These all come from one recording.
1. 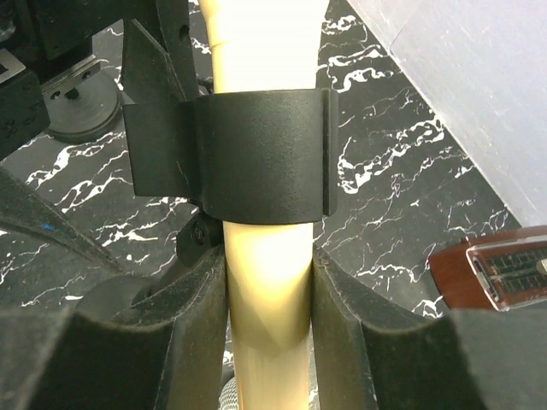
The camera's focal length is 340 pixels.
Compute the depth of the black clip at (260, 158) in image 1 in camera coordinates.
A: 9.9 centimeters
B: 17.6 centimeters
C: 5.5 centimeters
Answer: A
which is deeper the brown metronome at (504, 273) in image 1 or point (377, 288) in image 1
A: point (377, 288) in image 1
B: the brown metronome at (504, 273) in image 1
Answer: A
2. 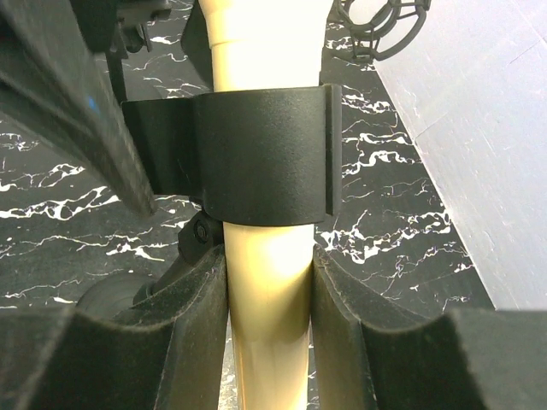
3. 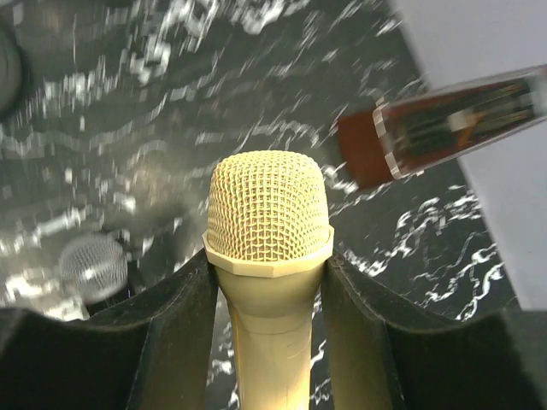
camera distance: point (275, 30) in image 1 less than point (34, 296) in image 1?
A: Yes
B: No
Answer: A
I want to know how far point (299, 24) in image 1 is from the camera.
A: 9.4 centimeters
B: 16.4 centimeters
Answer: A
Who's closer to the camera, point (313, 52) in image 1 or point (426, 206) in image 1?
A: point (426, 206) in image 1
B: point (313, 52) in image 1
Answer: B
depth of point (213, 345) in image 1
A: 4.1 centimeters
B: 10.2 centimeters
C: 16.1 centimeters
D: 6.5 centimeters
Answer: B
